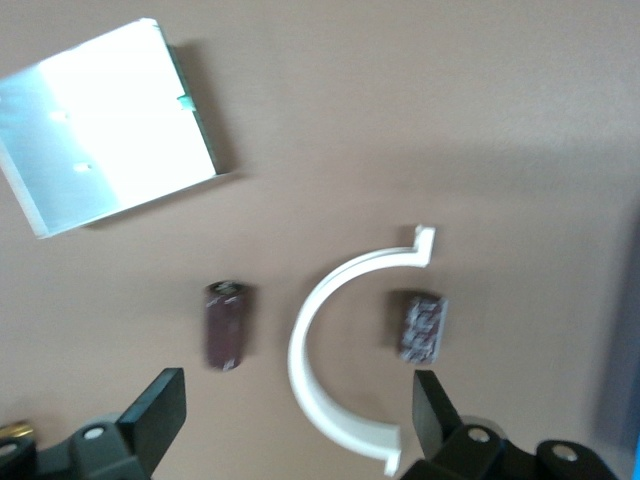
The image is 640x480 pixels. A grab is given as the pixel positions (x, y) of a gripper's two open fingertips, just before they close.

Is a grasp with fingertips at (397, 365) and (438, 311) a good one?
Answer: No

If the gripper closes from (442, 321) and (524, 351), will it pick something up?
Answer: No

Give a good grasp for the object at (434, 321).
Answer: [[385, 312], [450, 329]]

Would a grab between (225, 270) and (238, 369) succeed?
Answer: Yes

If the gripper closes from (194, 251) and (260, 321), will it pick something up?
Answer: No

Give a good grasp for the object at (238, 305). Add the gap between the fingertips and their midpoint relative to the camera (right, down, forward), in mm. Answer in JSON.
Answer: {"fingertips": [[198, 320], [258, 323]], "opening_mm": 47, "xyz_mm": [-74, 61, 301]}

